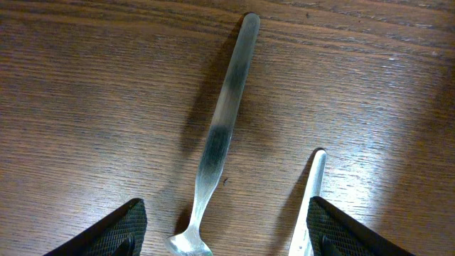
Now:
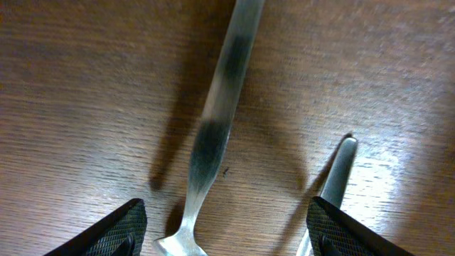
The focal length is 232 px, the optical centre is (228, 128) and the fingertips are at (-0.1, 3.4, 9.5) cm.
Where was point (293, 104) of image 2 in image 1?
[277, 127]
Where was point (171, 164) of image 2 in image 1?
[181, 175]
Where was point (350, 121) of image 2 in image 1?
[323, 140]
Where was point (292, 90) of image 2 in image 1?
[276, 116]
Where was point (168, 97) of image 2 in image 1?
[180, 122]
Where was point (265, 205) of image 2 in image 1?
[258, 209]
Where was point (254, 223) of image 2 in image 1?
[250, 225]
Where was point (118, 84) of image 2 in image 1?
[142, 112]
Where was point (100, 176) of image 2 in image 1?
[123, 184]
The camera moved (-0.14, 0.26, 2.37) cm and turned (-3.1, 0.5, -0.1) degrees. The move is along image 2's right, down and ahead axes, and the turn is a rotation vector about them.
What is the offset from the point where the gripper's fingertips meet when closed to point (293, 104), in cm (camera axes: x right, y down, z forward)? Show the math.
In image 1: (277, 127)
Lens distortion: small
Without the rotation = (277, 127) rotated by (3.1, -0.5, 0.1) degrees = (275, 115)
Disparity in x = 275 - 293 = -18 px
Pixels from centre = 275 - 228 = 47 px
Depth = (focal length * move right - pixels from centre * move ahead) / disparity = (232 * (-0.14) - 47 * 2.37) / (-18) = (-32.48 - 111.39) / (-18) = -143.87 / (-18) = 8.0 cm
Right of the camera = (x - centre x) * depth / focal length = (293 - 228) * 8.0 / 232 = 2.2 cm
Down from the camera = (y - centre y) * depth / focal length = (104 - 128) * 8.0 / 232 = -0.8 cm
From the fingertips = (right, down, depth) - fingertips = (2.2, -0.8, 8.0) - (-0.1, 3.4, 9.5) = (2.3, -4.2, -1.5) cm
Is that point where the fingertips would close? no
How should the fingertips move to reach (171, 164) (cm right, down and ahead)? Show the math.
In image 1: (181, 175)
Lens distortion: small
Without the rotation = (181, 175) rotated by (3.1, -0.5, 0.1) degrees = (179, 162)
Disparity in x = 179 - 171 = 8 px, too small to triangulate
Depth by eye ≈ 9.6 cm
Right of the camera = (x - centre x) * depth / focal length = (171 - 228) * 9.6 / 232 = -2.4 cm
Down from the camera = (y - centre y) * depth / focal length = (164 - 128) * 9.6 / 232 = 1.5 cm
From the fingertips = (right, down, depth) - fingertips = (-2.4, 1.5, 9.6) - (-0.1, 3.4, 9.5) = (-2.3, -1.9, 0.1) cm
Is that point where the fingertips would close? maybe
